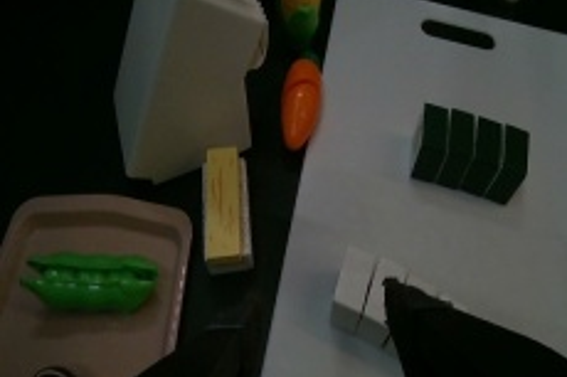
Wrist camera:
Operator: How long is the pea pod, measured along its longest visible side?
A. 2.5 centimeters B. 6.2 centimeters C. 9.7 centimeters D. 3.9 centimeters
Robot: C.
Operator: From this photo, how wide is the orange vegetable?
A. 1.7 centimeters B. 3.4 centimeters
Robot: B.
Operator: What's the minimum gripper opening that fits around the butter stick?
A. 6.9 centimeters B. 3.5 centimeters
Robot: B.
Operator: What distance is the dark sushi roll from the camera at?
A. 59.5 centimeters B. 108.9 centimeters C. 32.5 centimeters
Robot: C.
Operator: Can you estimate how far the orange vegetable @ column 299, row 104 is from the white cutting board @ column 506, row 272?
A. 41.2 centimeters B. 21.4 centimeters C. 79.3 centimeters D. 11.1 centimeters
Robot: B.
